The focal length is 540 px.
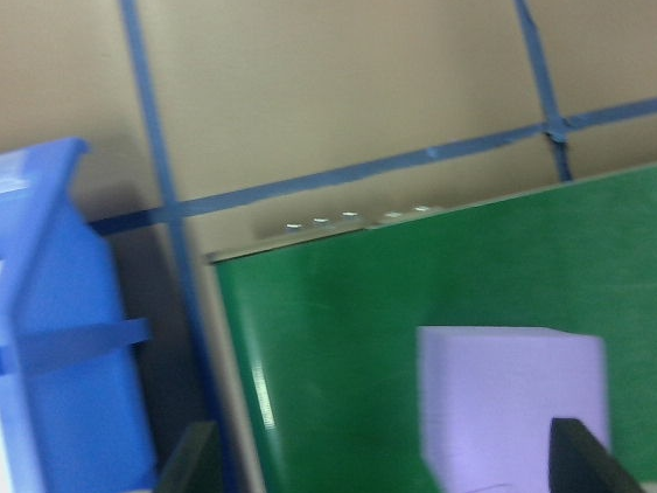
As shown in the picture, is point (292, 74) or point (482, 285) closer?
point (482, 285)

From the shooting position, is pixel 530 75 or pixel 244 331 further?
pixel 530 75

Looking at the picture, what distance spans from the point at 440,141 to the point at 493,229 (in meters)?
0.091

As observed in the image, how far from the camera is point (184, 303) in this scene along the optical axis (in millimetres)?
334

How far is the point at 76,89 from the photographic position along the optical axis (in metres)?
0.335

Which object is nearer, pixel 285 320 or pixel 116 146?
pixel 285 320

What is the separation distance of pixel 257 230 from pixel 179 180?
0.189ft

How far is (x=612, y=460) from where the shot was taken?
11.8 centimetres

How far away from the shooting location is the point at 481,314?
0.257 metres

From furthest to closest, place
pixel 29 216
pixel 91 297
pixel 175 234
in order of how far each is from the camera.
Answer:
1. pixel 175 234
2. pixel 91 297
3. pixel 29 216

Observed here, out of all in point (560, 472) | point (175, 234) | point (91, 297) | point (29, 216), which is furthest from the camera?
point (175, 234)

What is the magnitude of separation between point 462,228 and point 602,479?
15.6cm

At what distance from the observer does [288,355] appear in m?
0.261

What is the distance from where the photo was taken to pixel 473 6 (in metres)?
0.327

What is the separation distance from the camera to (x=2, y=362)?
206mm

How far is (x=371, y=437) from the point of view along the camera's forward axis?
259mm

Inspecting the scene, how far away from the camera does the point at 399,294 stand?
25.9cm

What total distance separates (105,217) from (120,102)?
0.235ft

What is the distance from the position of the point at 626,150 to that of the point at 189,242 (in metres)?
0.272

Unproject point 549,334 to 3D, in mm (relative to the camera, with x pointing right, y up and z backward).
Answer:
(102, -41, -249)

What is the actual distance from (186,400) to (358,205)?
0.521 feet

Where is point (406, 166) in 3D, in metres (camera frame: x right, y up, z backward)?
(0.048, 0.049, -0.328)

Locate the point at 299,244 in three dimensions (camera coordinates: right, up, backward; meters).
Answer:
(-0.014, 0.001, -0.260)
